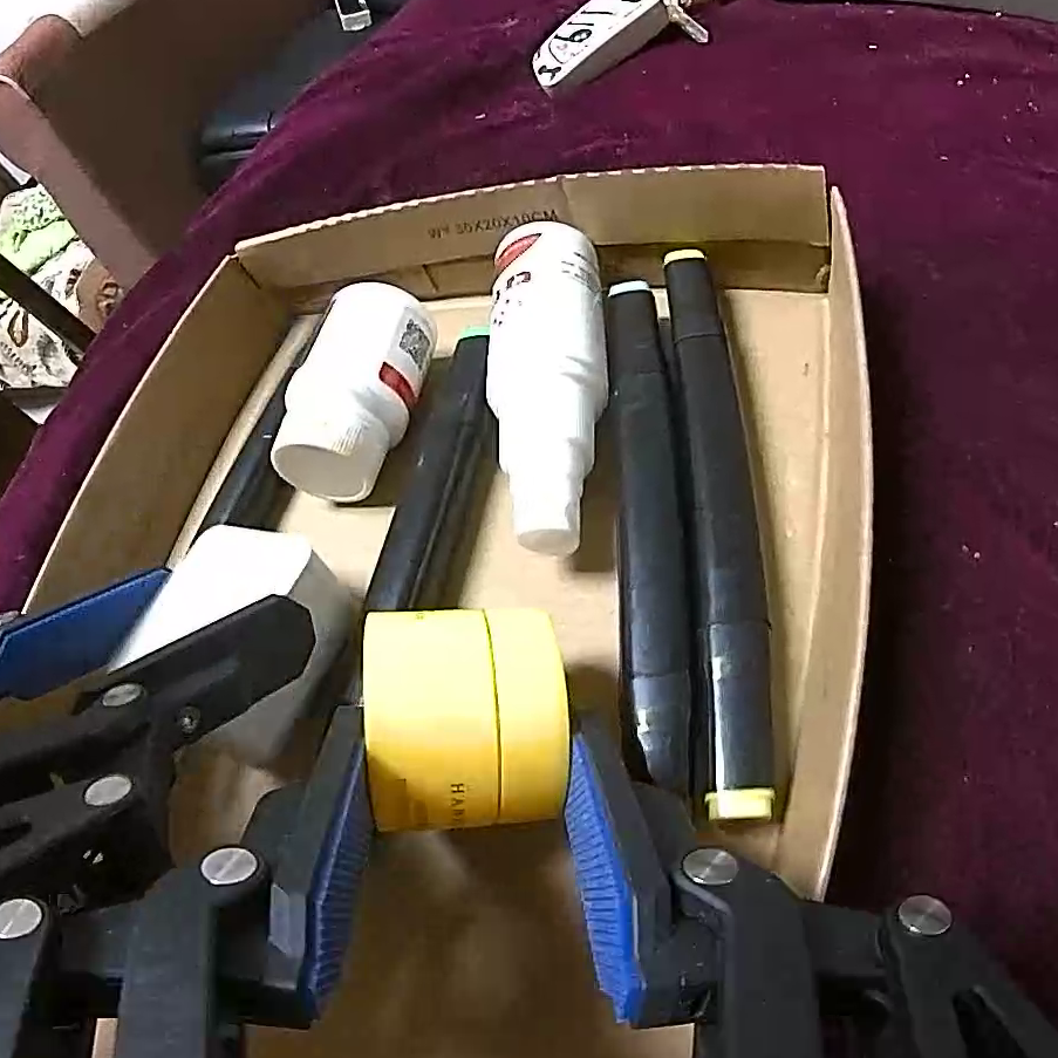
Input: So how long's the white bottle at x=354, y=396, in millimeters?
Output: It's 61 millimeters long.
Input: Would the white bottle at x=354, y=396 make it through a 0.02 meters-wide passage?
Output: no
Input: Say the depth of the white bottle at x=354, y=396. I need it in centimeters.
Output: Close to 18.0 centimeters.
